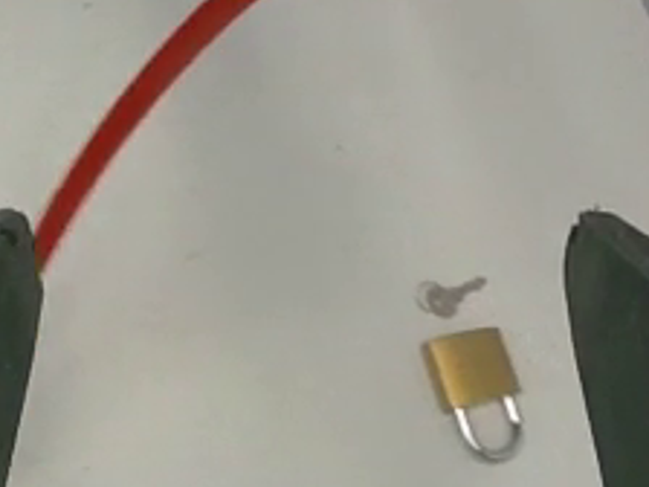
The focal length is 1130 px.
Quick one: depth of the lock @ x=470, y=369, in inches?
24.5 in from the camera.

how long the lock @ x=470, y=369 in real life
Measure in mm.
About 72 mm, I think.

